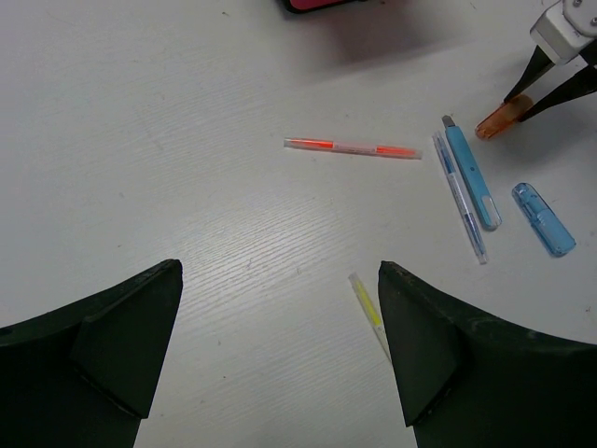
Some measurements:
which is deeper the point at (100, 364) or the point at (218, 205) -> The point at (218, 205)
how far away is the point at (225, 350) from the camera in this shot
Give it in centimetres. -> 32.6 cm
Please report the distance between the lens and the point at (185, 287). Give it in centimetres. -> 34.1 cm
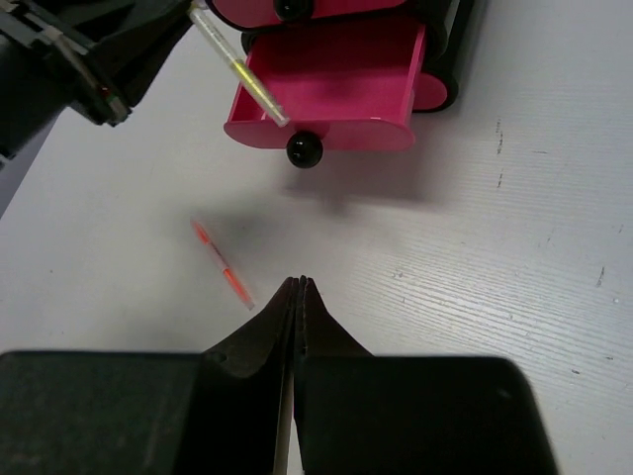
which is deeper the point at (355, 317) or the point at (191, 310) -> The point at (191, 310)
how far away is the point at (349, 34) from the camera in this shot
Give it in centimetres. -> 34.0 cm
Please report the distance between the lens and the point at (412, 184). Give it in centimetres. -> 36.0 cm
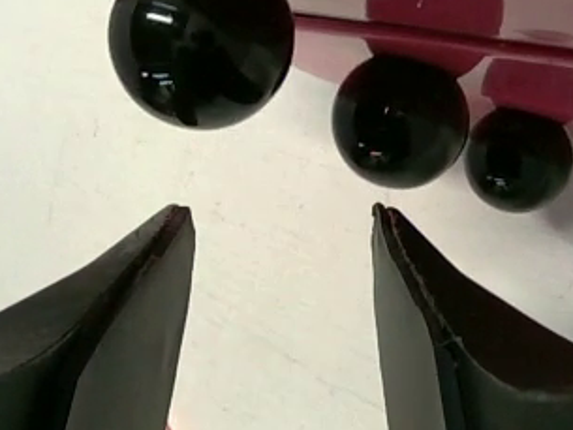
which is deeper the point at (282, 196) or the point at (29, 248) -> The point at (29, 248)
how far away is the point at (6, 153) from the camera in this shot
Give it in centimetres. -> 49.9 cm
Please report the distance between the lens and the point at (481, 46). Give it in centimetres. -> 12.1 cm
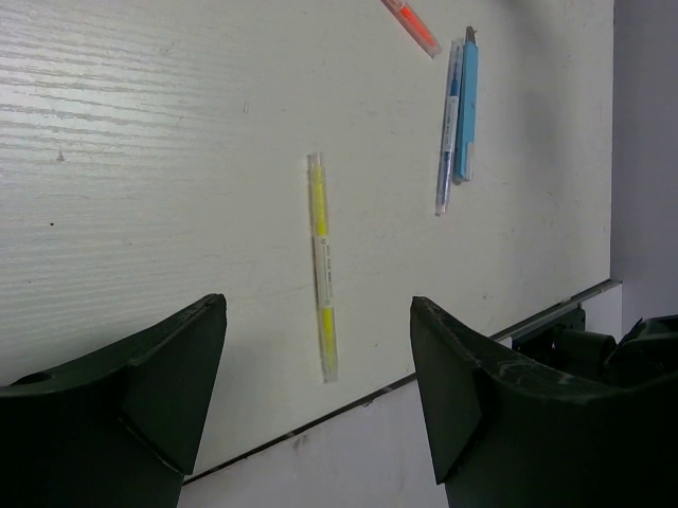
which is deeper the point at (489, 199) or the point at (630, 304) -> The point at (630, 304)
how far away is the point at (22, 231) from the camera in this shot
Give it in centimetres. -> 17.1 cm
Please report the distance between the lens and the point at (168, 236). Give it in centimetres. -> 21.1 cm
